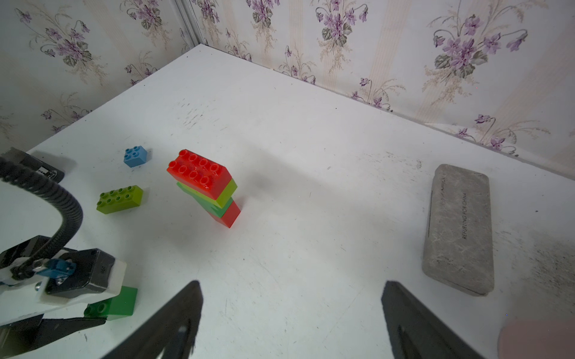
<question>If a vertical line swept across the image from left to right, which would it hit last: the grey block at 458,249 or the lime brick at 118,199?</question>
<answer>The grey block</answer>
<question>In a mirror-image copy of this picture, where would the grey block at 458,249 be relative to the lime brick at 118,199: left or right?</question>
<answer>Left</answer>
